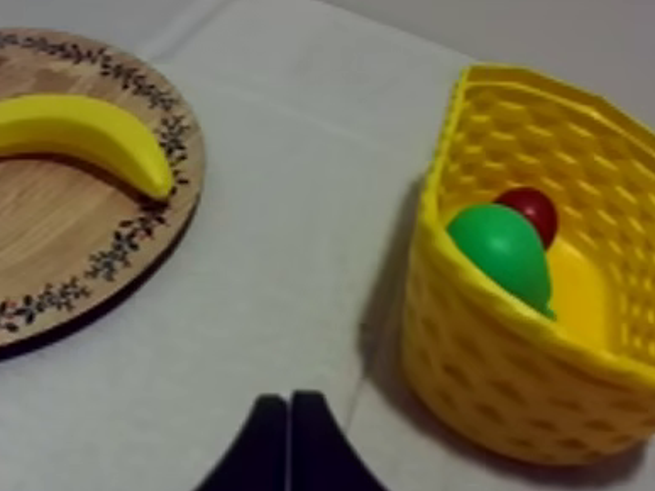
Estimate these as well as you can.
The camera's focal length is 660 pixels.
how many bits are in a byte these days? 8 bits
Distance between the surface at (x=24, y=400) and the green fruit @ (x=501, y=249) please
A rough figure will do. 246 mm
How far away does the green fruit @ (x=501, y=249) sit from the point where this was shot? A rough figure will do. 337 mm
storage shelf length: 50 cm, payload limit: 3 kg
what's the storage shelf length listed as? 50 cm
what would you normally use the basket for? It's for holding or carrying small items.
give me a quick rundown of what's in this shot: A yellow banana sits on a round wooden board with a dark leafy border, and a yellow basket to the right holds a green item and a dark red one, with dark gripper tips at the bottom edge.
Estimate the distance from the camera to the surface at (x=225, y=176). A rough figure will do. 400 mm
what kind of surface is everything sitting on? It's a plain, pale, whitish surface.
